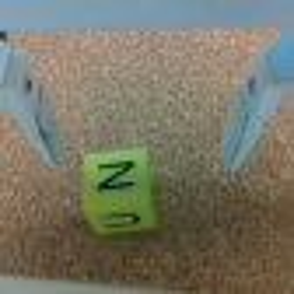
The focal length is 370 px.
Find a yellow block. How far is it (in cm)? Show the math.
Location: (120, 190)
Endpoints: (113, 150), (121, 234)
Size in pixels = √((121 - 113)² + (234 - 150)²) = 84 px
Real size ≈ 4.7 cm
Distance from the camera = focal length · real size / size in pixels = 370 · 4.7 / 84 = 20.7 cm
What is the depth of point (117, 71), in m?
0.284
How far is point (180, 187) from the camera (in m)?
0.222
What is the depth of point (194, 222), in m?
0.209
